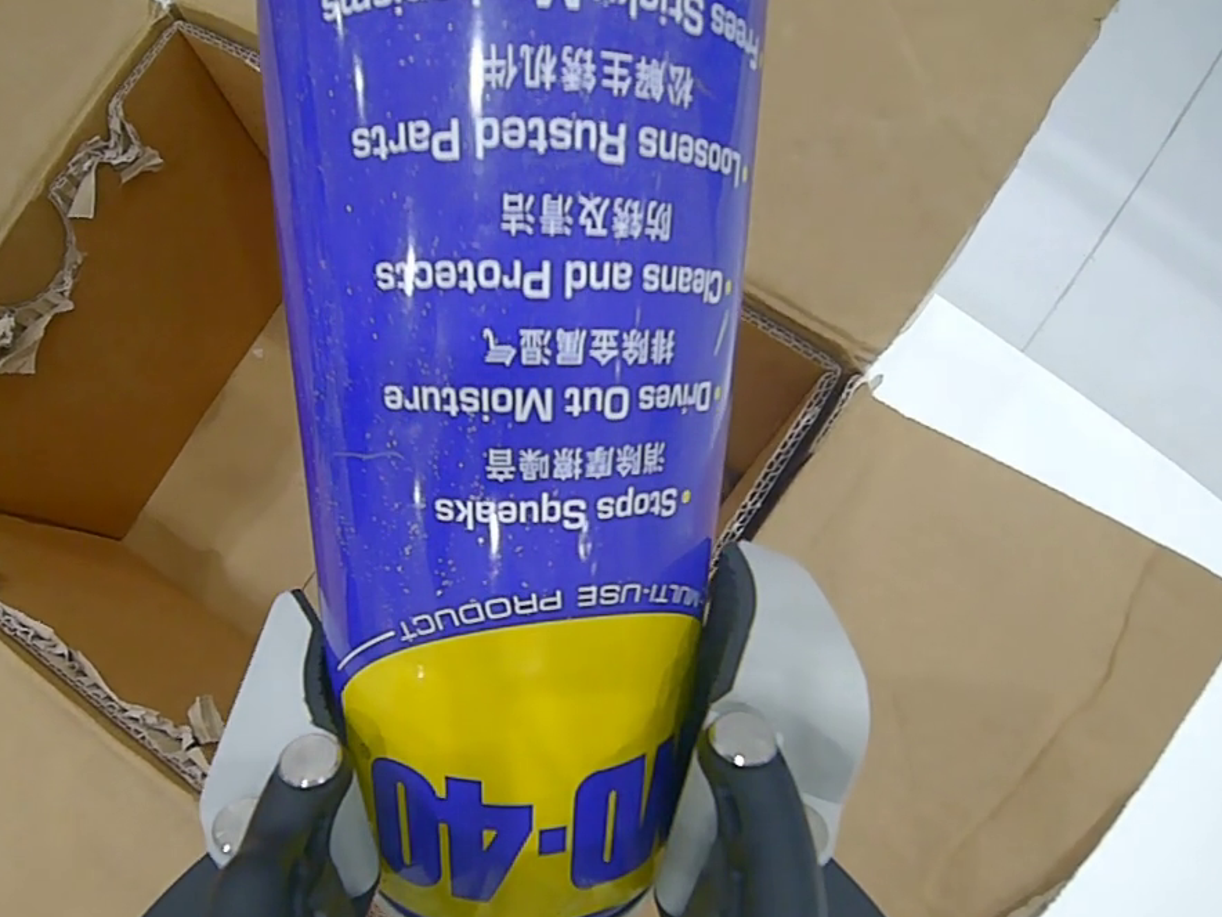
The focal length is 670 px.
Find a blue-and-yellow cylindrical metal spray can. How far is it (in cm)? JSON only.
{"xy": [517, 246], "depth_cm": 6.8}
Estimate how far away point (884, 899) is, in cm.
18.5
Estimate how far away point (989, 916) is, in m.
0.178
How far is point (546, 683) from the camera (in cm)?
8.6
